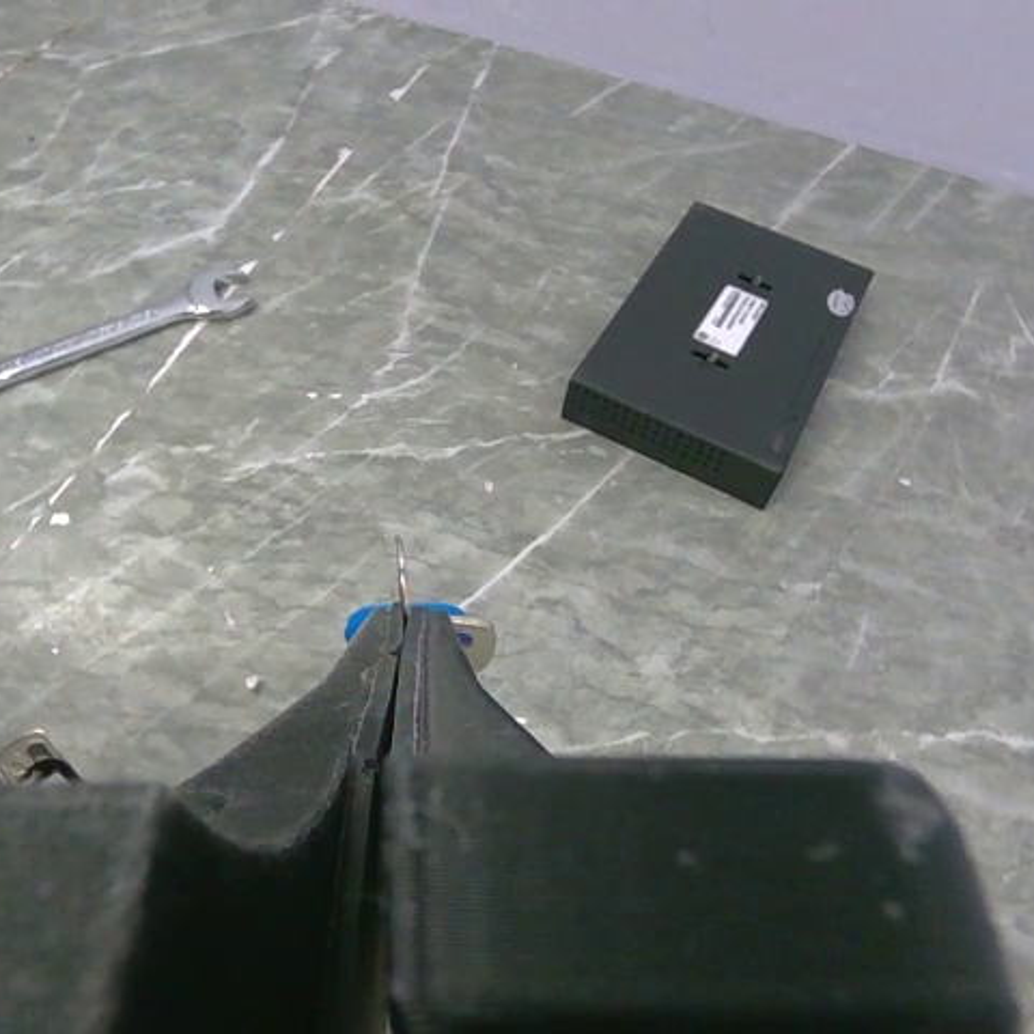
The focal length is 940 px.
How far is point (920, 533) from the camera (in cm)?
40.8
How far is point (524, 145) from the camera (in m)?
0.561
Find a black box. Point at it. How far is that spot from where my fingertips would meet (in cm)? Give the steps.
Where the fingertips would meet: pixel (411, 630), depth: about 14.9 cm
Black box: pixel (701, 375), depth: about 42.0 cm
Ahead = object depth - fingertip depth = 42.0 - 14.9 = 27.1 cm
Right of the fingertips: about 12.0 cm
Down from the fingertips: about -8.0 cm
Total distance = sqrt(ahead^2 + right^2 + down^2) = sqrt(27.1^2 + 12.0^2 + (-8.0)^2) = 30.7 cm
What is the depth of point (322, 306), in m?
0.466
